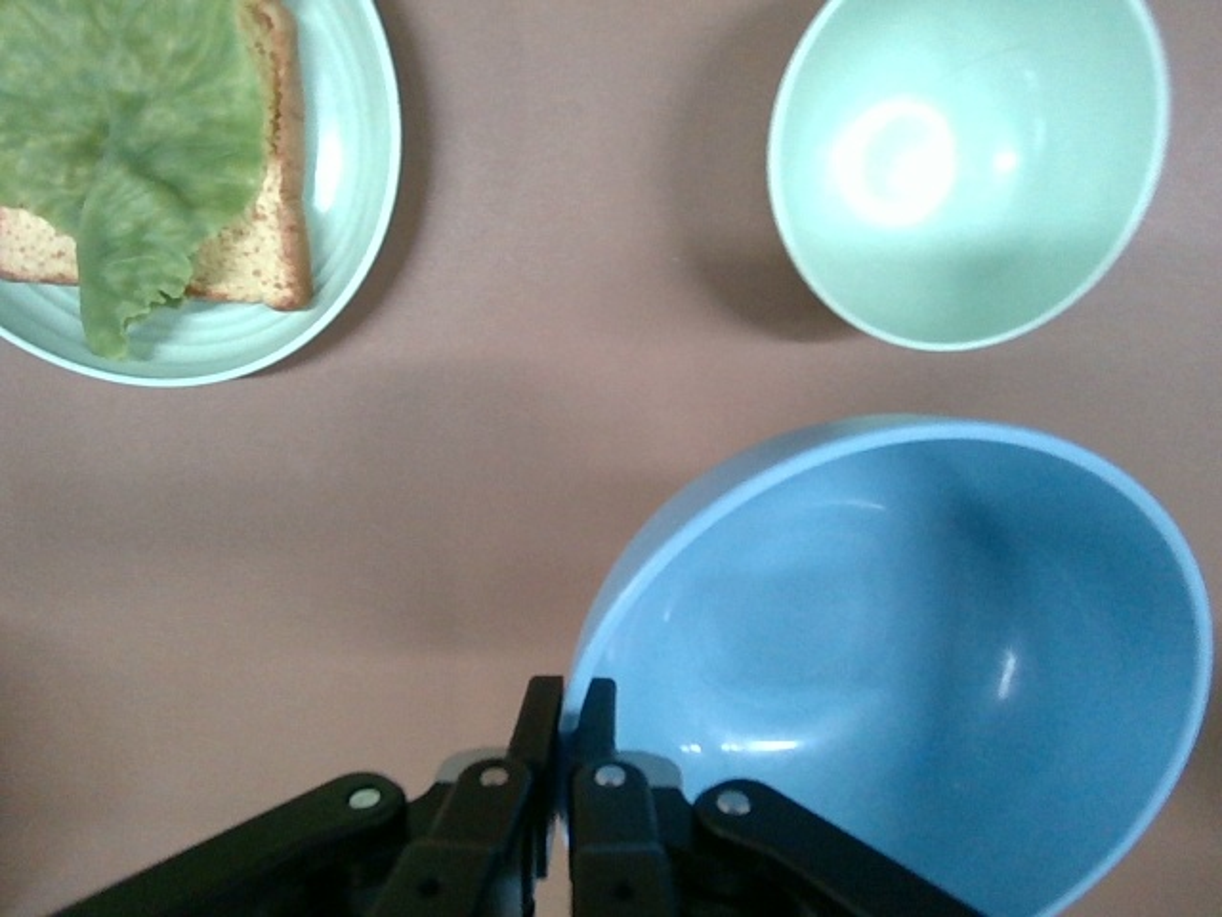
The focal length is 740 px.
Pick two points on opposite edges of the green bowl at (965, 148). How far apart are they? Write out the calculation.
True size ≈ 13.6 cm
Edge pixels: (768, 174), (1158, 174)
Size in the image = 1158 - 768 = 390 px
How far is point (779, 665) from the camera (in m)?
0.193
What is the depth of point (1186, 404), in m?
0.334
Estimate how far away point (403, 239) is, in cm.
30.4
